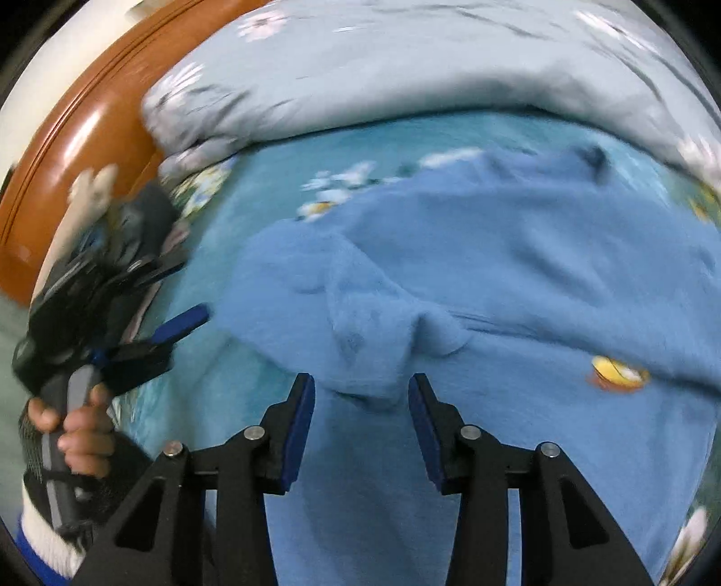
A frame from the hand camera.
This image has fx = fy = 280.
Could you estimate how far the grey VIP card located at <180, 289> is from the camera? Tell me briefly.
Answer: I can't spot any grey VIP card.
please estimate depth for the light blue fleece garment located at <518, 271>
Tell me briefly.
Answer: Looks like 5.9 inches.
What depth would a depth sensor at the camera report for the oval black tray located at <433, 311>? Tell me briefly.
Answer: I don't see an oval black tray.
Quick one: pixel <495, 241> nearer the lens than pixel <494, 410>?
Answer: No
